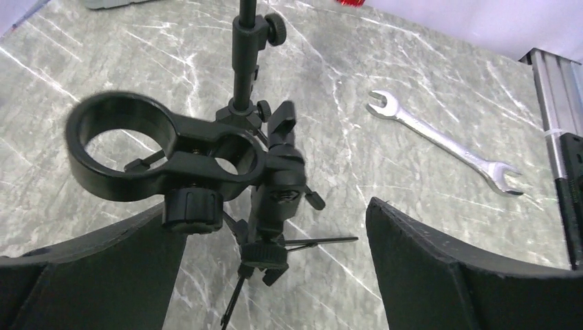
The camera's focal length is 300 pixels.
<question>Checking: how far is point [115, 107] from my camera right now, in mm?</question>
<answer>90</answer>
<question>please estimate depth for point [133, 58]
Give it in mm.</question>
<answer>362</answer>
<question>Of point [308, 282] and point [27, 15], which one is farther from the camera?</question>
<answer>point [27, 15]</answer>
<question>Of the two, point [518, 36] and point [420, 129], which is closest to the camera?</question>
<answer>point [420, 129]</answer>
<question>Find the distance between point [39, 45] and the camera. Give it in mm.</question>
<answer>345</answer>
